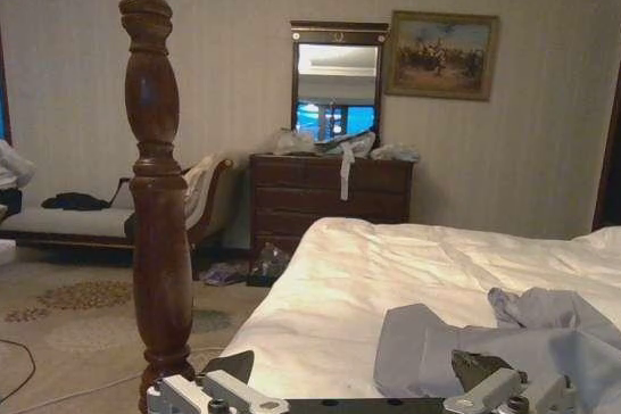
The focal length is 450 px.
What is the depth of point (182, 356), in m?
0.781
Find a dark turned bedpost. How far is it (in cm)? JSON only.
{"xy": [158, 206], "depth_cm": 71.2}
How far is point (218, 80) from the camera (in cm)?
359.9
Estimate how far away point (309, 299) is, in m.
0.798
